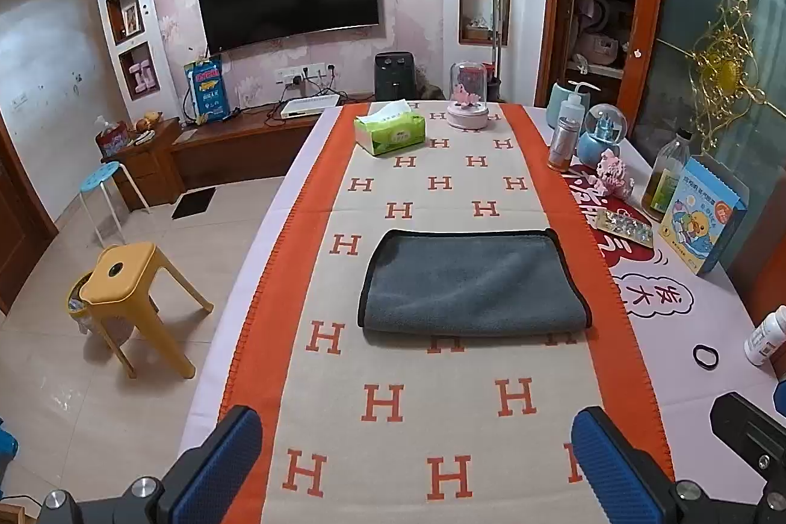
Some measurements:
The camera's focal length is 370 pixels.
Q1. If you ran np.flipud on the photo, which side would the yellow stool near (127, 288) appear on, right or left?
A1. left

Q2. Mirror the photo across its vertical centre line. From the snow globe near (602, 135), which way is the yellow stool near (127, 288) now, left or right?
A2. right

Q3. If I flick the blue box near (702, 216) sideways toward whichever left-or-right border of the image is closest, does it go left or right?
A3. right

